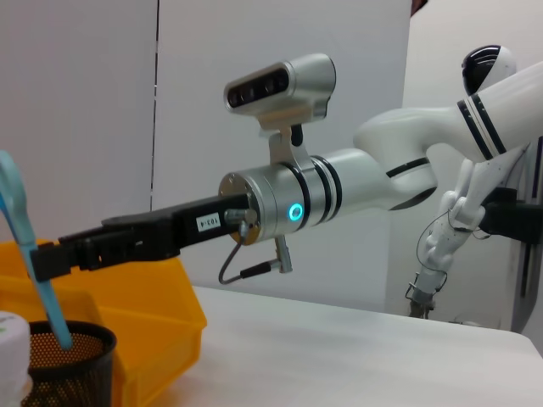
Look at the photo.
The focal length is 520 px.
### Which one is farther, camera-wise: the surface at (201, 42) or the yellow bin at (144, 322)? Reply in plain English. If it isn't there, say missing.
The surface at (201, 42) lies farther out.

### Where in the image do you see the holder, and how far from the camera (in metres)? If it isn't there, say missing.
(64, 365), 0.30 m

